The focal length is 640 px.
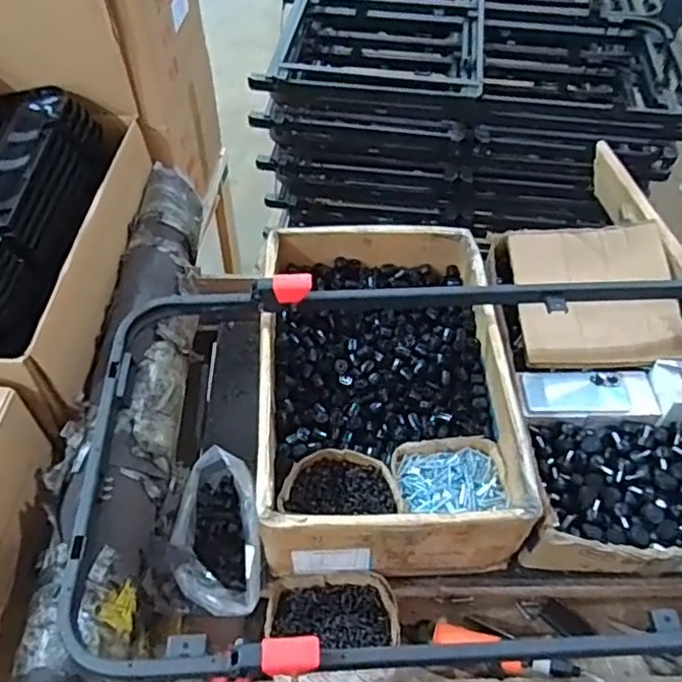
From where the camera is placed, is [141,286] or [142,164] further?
[142,164]

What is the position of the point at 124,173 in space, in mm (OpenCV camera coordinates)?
(-355, -275, 1045)

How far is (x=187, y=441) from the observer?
112.7 centimetres

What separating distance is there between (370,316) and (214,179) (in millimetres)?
630

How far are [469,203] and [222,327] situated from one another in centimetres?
90.7

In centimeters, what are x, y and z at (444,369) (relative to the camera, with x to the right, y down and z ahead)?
(16.4, 4.6, 101.8)

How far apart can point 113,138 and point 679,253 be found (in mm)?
977

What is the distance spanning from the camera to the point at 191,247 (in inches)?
43.27

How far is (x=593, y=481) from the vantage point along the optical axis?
91.3cm

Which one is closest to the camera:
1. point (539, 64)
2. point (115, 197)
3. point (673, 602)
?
point (673, 602)

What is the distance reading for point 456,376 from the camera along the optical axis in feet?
3.322

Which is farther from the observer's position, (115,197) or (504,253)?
(504,253)

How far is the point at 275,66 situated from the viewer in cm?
151.2

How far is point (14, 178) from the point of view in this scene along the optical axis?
92.8cm

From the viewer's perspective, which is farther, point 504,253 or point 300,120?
point 300,120

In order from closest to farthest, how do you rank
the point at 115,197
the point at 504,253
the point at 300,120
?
the point at 115,197 → the point at 504,253 → the point at 300,120

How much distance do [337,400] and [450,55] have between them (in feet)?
4.661

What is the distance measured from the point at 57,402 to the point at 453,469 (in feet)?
1.810

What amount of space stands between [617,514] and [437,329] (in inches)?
15.00

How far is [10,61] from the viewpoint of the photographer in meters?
1.038

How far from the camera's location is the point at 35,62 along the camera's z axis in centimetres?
103.5

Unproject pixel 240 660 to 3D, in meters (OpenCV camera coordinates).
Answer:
(-0.095, 0.299, 0.598)

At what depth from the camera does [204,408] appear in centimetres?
114.6
